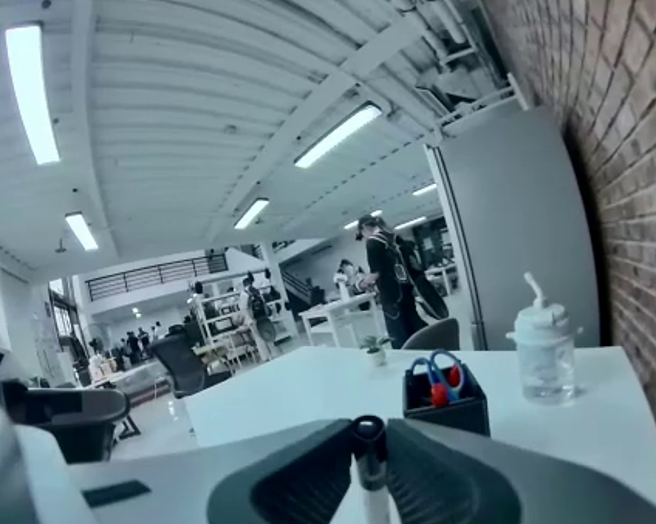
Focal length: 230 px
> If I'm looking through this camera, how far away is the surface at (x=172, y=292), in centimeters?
490
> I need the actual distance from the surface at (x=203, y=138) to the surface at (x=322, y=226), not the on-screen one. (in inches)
119
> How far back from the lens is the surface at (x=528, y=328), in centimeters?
25
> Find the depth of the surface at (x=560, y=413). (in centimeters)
19
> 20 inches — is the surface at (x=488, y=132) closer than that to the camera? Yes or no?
No
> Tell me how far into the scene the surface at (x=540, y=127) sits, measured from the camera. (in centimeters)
63
